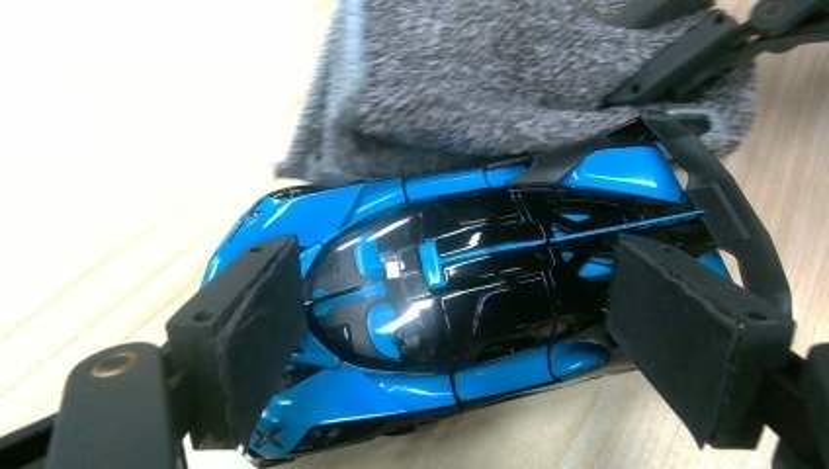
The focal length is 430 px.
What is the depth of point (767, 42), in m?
0.122
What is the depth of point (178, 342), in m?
0.060
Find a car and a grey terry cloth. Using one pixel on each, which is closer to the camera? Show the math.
Car: pixel (456, 258), depth ≈ 9.9 cm
Grey terry cloth: pixel (458, 83), depth ≈ 12.5 cm
Comparison: 9.9 < 12.5
Answer: car
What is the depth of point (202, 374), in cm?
6.0
